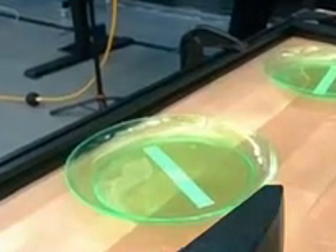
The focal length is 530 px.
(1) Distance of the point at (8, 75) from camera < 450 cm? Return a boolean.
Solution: True
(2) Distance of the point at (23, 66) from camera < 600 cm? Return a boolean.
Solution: True
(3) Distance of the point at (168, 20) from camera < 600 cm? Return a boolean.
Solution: True
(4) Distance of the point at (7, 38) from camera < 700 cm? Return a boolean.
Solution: True
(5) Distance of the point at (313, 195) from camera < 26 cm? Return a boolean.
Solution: False
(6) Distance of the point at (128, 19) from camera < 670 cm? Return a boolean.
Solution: True
